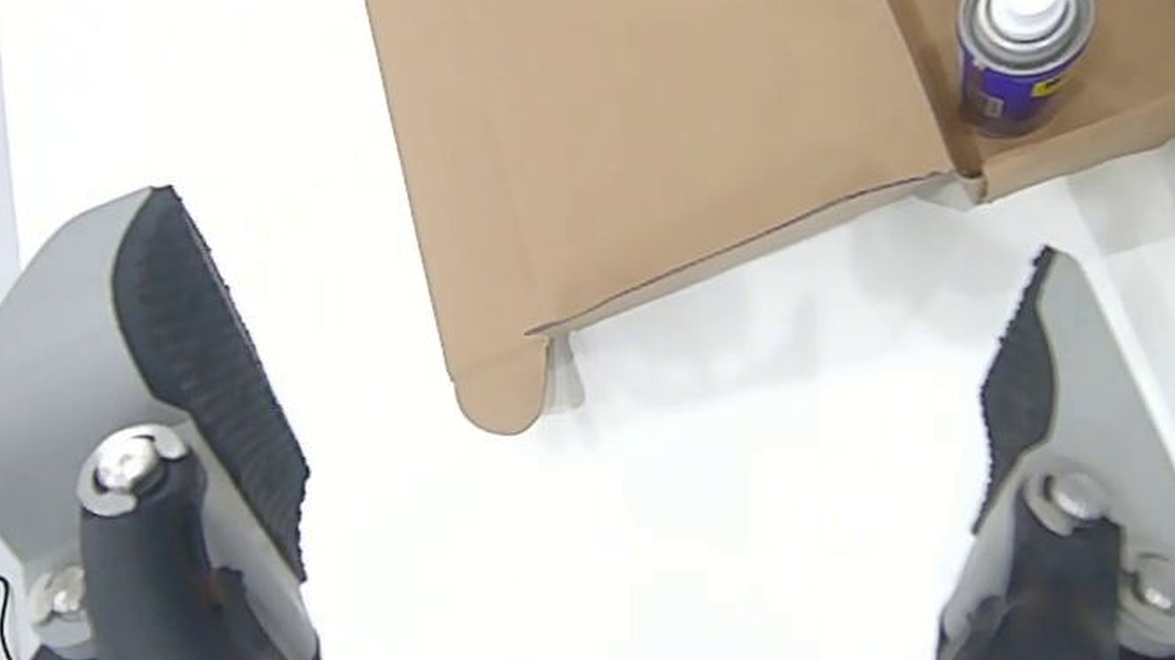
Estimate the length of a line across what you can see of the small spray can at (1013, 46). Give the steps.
Real span: about 4.1 cm
Edge pixels: (958, 46), (1085, 46)
Span in the image = 1085 - 958 = 127 px
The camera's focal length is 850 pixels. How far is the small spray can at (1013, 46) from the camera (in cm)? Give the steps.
Depth = focal length * real span / span in the image = 850 * 4.1 / 127 = 27.4 cm
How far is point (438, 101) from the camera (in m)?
0.467
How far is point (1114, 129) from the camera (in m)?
0.307
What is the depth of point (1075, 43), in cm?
28.3
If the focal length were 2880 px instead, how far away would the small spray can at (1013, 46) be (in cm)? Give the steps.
Depth = focal length * real span / span in the image = 2880 * 4.1 / 127 = 93.0 cm
